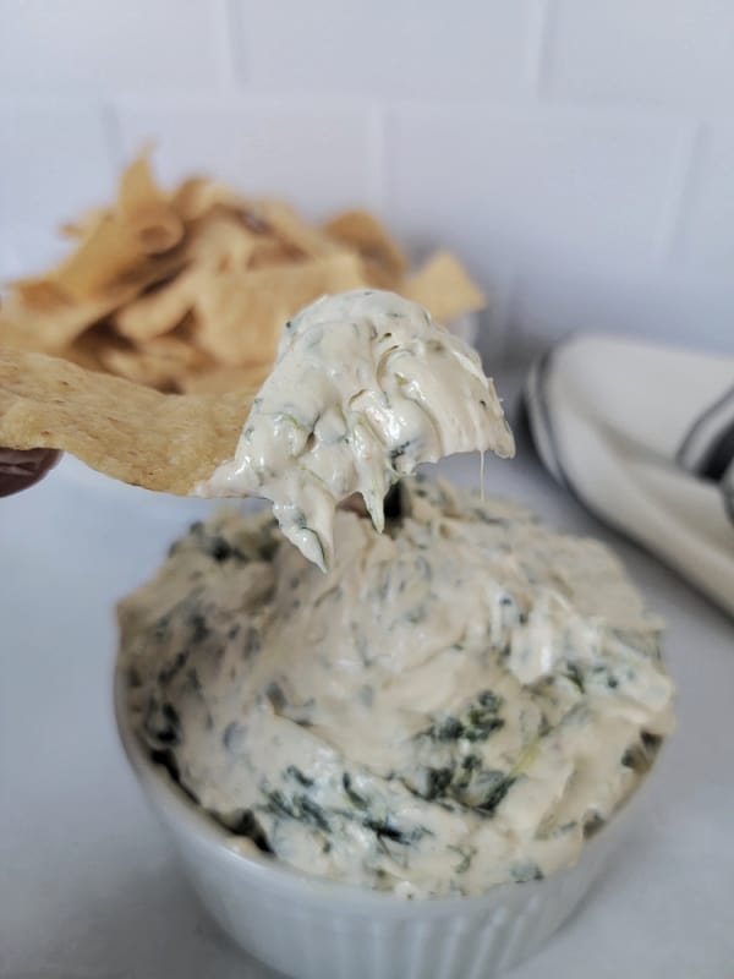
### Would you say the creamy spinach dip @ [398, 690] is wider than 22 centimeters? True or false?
false

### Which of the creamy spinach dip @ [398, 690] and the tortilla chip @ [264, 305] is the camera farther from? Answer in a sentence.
The tortilla chip lies farther out.

